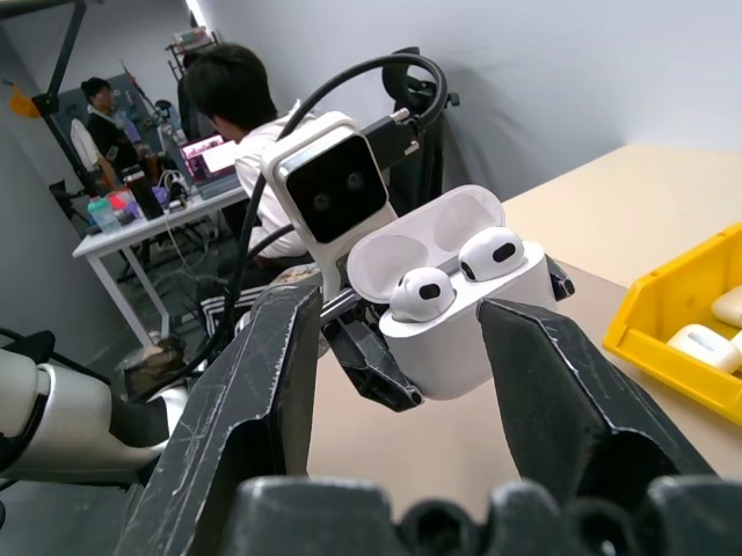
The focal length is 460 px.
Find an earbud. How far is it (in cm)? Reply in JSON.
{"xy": [493, 254], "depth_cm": 14.0}
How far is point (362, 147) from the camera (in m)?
0.19
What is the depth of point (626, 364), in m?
0.37
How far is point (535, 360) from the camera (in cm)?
7.5
